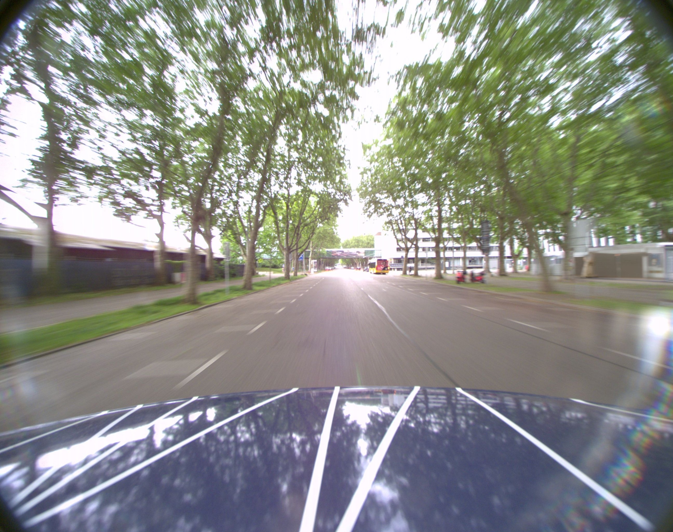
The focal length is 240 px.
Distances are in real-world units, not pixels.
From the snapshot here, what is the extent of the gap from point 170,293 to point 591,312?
71.5ft

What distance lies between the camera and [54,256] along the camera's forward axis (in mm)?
11707

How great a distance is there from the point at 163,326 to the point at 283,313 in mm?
4161

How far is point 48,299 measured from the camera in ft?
37.6

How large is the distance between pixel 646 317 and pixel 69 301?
77.8 feet

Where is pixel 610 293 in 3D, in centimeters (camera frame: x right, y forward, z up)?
(1488, 1291, -134)

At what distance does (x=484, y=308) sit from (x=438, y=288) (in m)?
9.19

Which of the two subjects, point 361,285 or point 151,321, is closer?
point 151,321

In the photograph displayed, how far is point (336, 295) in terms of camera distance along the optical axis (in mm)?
13932

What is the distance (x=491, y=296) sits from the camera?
13676 mm

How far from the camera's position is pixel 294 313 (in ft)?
28.7

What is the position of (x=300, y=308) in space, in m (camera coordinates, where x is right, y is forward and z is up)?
(-1.51, 9.65, -1.65)

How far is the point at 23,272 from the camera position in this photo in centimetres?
1158

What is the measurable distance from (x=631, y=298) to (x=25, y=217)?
96.7ft

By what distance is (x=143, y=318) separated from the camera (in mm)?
9243

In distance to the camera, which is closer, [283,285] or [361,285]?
[361,285]

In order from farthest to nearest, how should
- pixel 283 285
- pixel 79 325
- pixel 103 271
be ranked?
pixel 283 285
pixel 103 271
pixel 79 325

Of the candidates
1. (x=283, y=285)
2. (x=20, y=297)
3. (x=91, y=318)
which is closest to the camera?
(x=91, y=318)

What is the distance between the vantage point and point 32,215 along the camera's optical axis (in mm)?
11842

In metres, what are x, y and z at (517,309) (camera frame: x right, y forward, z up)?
(7.16, 9.41, -1.61)

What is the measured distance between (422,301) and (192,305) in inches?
434

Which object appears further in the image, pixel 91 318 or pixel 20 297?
pixel 20 297

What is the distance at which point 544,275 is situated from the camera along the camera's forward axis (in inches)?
482
